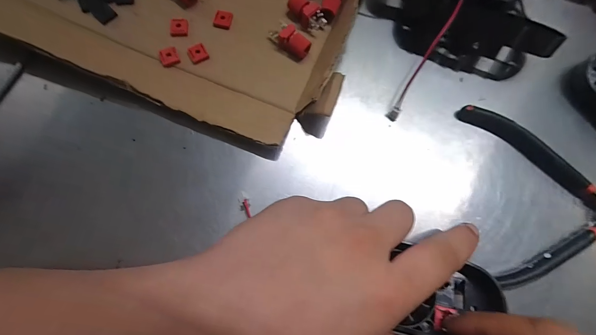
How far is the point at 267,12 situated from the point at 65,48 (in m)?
0.150

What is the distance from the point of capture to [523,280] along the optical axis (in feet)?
0.615

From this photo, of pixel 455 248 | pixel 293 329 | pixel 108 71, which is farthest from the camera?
pixel 108 71

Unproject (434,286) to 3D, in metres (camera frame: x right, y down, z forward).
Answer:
(0.066, 0.058, 0.141)

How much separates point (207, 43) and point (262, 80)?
5.3 cm

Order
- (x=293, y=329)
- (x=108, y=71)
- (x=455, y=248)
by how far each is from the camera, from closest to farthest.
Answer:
(x=293, y=329), (x=455, y=248), (x=108, y=71)

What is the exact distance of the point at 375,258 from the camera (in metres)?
0.131

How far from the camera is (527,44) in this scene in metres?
0.235

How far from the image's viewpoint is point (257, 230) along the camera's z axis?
0.139 meters

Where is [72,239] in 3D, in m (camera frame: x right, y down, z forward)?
(-0.233, 0.075, 0.299)

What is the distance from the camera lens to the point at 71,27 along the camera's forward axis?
219mm

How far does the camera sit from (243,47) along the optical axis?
0.231m

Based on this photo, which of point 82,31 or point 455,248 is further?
point 82,31

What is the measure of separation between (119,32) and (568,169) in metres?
0.348

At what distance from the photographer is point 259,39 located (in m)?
0.233

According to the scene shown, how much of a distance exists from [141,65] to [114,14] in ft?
0.179

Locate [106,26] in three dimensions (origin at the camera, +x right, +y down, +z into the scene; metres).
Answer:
(-0.148, -0.110, 0.225)

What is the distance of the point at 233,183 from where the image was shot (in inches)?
18.12

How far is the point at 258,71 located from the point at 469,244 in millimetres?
186

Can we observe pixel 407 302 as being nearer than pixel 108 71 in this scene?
Yes

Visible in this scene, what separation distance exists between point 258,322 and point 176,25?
0.218m

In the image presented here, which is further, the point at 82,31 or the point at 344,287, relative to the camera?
the point at 82,31

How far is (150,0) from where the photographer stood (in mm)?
233
